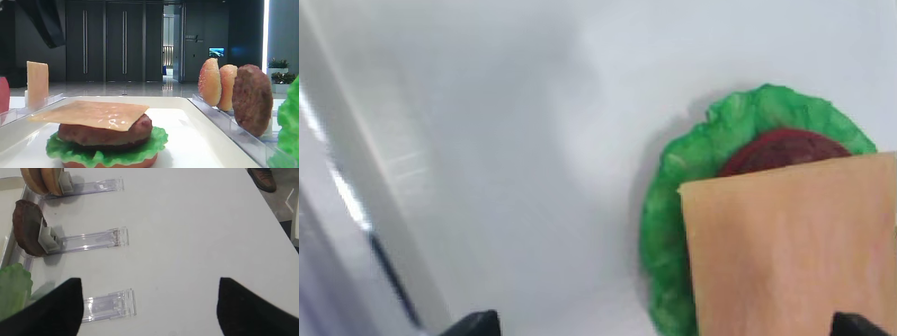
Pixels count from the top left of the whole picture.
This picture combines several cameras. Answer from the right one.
The fingertips would draw even with the cheese at (x=795, y=286) after a forward move of 5.8 cm.
Relative to the gripper, the cheese at (x=795, y=286) is on the right.
